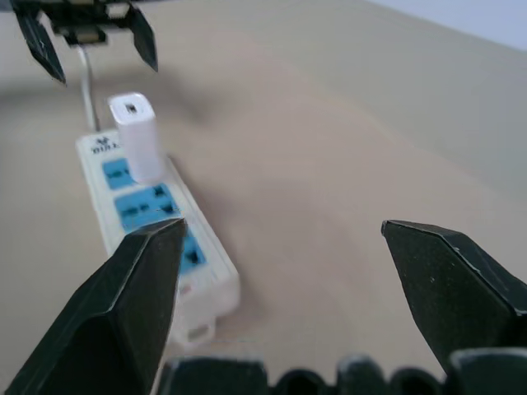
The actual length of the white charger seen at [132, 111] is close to 6 cm.
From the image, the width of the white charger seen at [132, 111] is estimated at 2 cm.
